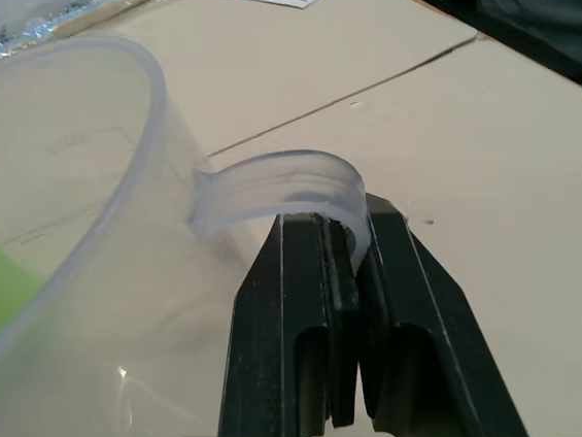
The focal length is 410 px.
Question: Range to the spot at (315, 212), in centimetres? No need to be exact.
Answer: It's 7 cm away.

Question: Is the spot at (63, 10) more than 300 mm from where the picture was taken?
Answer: Yes

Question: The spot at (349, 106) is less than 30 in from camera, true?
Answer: Yes

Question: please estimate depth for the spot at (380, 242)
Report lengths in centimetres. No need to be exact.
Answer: I'd say 7 cm.

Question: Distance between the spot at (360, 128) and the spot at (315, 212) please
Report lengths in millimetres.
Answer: Looks like 204 mm.

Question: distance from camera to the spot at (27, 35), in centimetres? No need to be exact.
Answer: Depth: 46 cm.

